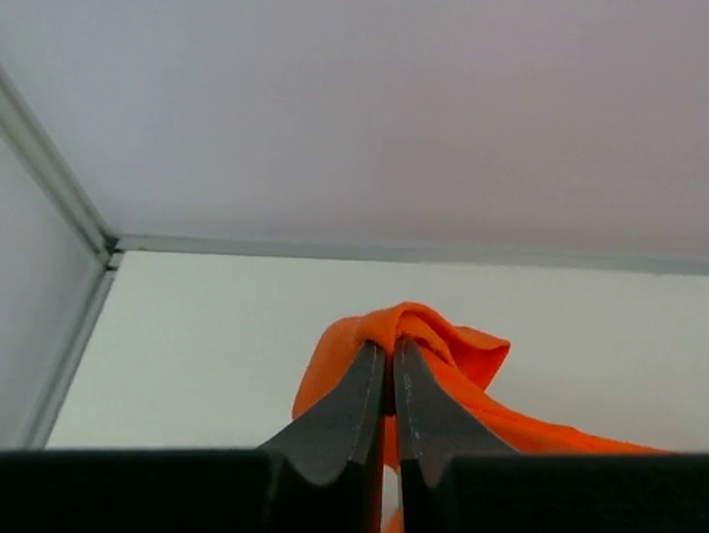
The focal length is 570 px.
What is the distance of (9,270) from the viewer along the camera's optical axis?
64.9cm

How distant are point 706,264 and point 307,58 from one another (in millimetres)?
550

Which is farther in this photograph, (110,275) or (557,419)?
(110,275)

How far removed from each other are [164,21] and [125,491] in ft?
1.865

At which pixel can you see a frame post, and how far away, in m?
(18,129), 0.635 m

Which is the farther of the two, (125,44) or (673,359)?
(673,359)

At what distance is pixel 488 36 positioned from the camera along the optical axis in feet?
1.631

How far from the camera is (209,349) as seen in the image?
26.52 inches

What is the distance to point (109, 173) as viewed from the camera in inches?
27.55

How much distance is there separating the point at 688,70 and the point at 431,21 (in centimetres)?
23.8

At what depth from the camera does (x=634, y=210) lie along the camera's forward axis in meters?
0.642

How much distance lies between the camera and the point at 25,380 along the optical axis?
0.679m

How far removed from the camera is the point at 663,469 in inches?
1.23

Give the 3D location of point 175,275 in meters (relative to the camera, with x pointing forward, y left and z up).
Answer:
(0.744, 0.227, -0.013)

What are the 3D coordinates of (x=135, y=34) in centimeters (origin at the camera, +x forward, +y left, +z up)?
(54.1, 20.1, 21.3)

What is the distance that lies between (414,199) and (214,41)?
0.896 ft

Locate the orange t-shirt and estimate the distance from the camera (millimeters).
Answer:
(430, 339), 155 millimeters

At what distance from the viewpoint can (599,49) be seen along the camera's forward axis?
49.1cm

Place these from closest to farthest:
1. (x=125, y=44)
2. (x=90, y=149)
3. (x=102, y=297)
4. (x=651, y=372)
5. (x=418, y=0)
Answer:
(x=418, y=0) → (x=125, y=44) → (x=651, y=372) → (x=90, y=149) → (x=102, y=297)
